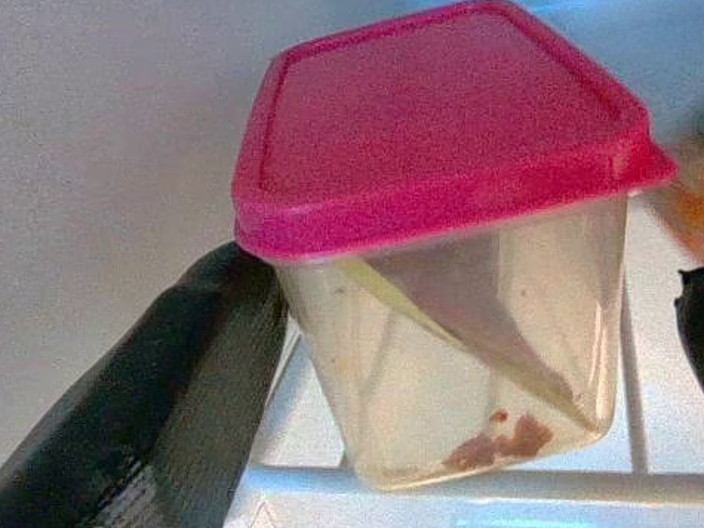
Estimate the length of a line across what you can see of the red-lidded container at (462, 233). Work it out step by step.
Actual size ~ 10.2 cm
Opposite edges: (408, 17), (519, 459)
Size in the image = sqrt((519 - 408)**2 + (459 - 17)**2) = 456 px
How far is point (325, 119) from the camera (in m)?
0.102
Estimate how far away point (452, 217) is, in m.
0.076
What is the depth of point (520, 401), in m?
0.104
